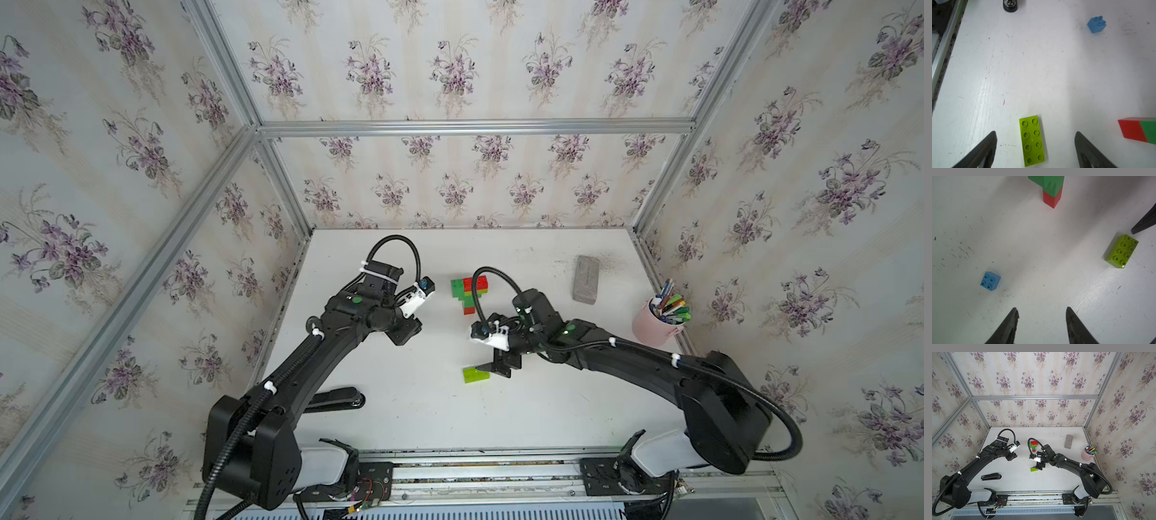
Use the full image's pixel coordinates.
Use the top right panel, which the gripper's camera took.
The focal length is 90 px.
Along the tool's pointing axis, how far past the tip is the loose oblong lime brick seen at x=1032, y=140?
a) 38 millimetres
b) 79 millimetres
a
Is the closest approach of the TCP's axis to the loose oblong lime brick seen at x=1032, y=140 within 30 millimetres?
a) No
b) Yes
a
